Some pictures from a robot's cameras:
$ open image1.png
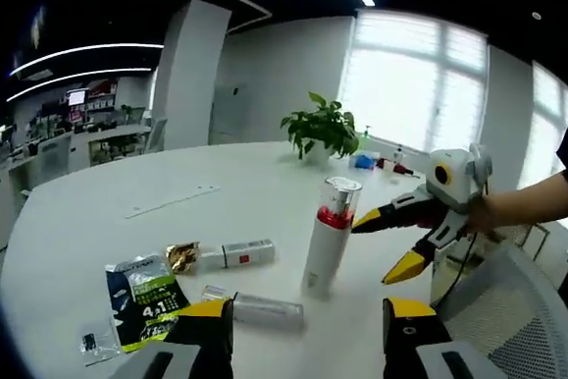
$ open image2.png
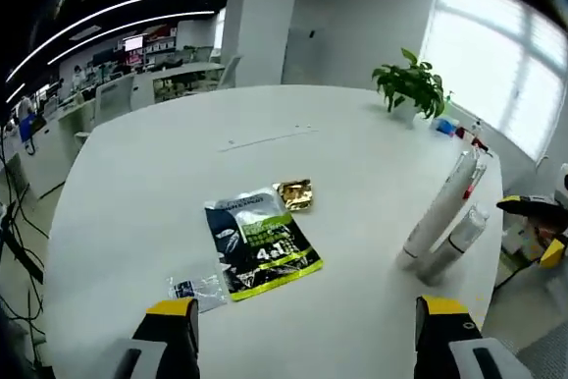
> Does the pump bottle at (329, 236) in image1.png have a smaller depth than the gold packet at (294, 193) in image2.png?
yes
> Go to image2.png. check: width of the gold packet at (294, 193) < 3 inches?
yes
